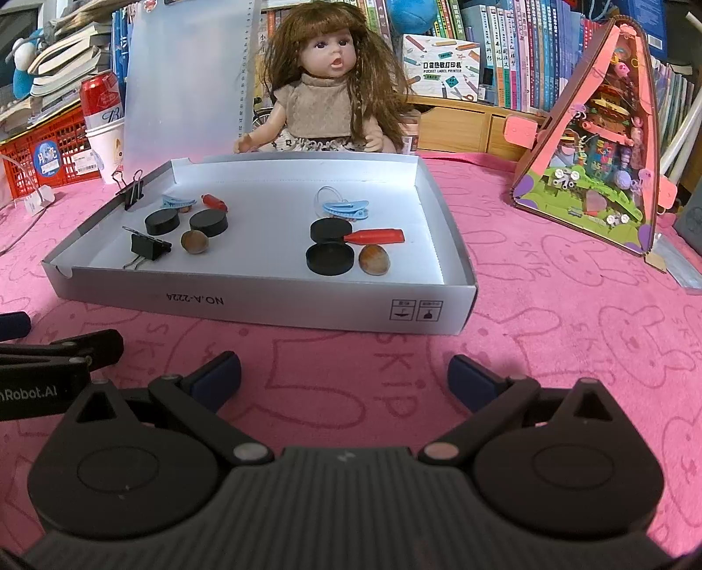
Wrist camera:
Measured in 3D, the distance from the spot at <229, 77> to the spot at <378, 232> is 0.321 m.
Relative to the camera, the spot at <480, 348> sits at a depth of 0.172 m.
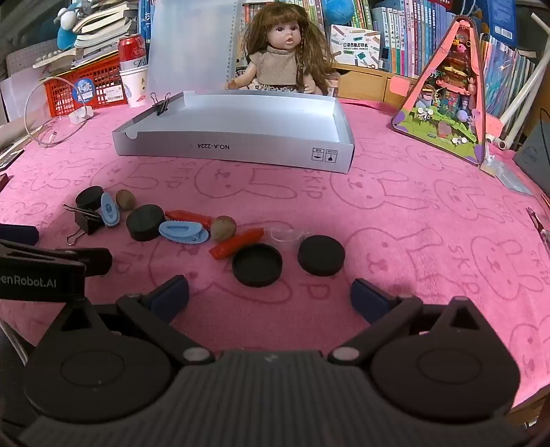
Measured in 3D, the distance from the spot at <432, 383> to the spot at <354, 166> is 0.281 m.
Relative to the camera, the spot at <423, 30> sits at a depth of 0.423 m.
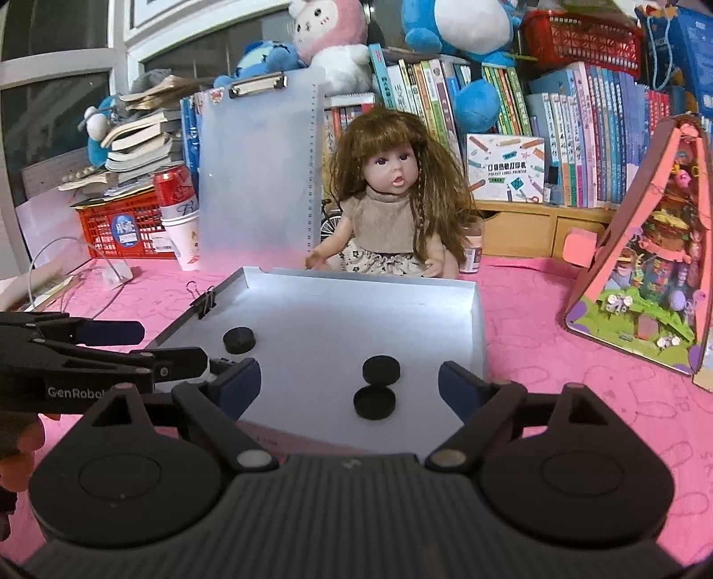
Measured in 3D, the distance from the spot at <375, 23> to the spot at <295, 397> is 0.674 m.
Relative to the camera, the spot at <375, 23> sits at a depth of 0.517 m.
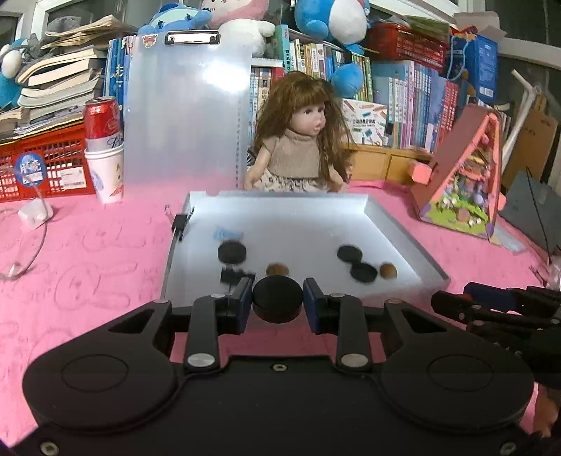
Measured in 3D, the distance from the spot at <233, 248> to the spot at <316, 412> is 0.271 m.
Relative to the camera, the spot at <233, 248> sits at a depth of 0.306 m.
